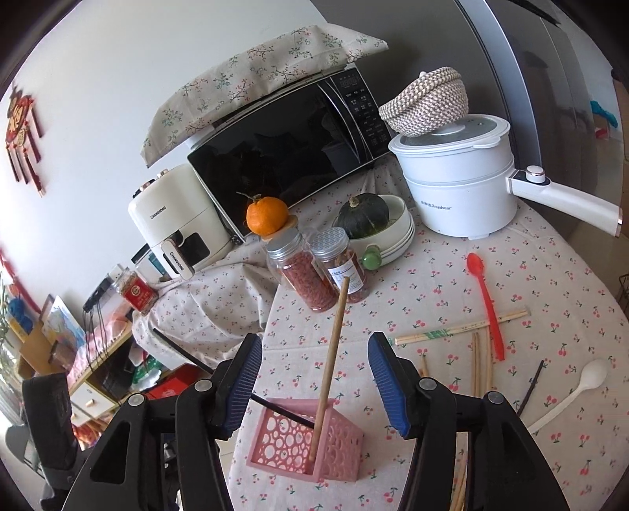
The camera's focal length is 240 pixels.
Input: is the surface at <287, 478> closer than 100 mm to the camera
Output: No
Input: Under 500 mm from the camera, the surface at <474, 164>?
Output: Yes
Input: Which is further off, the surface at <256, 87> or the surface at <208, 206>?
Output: The surface at <208, 206>
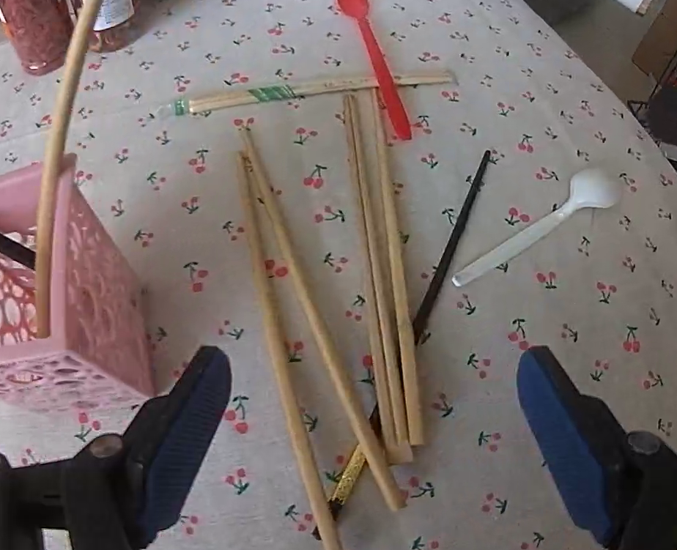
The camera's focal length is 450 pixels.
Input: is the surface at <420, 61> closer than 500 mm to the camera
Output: Yes
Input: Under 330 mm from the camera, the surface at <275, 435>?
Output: Yes
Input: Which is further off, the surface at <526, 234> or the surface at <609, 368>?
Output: The surface at <526, 234>
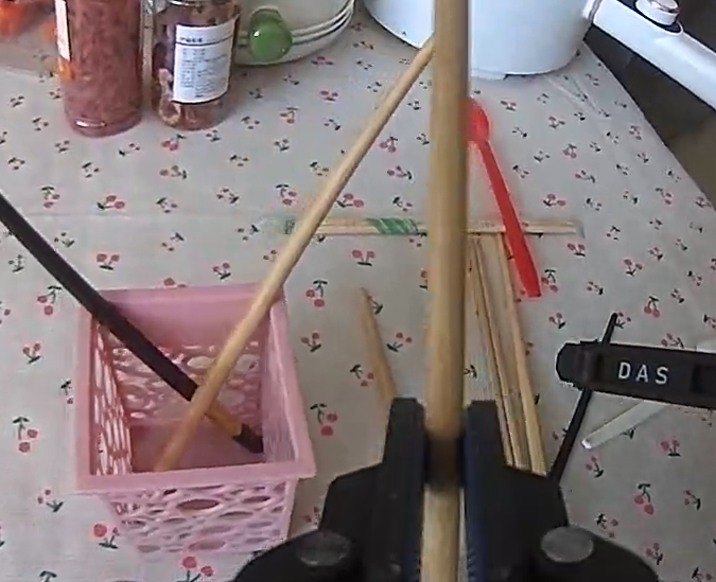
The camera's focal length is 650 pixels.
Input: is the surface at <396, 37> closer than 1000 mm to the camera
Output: Yes
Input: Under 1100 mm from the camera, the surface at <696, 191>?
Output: Yes
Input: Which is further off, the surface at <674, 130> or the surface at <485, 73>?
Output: The surface at <674, 130>
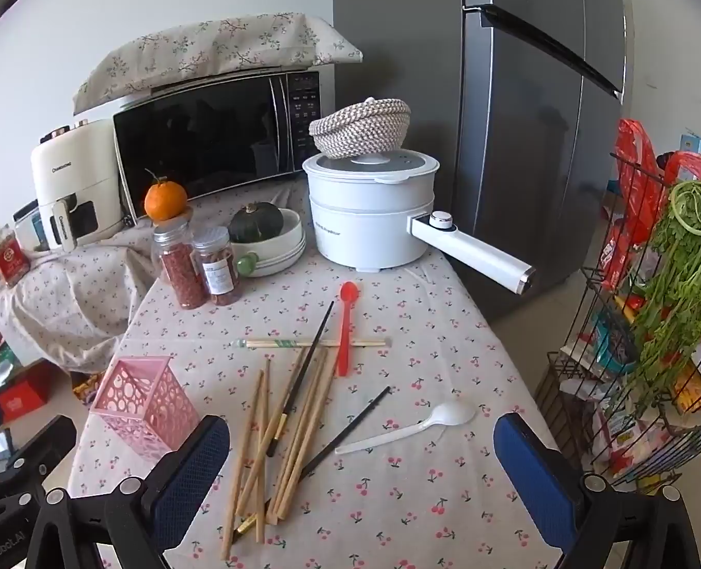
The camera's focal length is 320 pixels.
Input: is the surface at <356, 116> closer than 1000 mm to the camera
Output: Yes
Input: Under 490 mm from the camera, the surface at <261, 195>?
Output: No
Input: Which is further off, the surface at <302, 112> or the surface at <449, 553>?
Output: The surface at <302, 112>
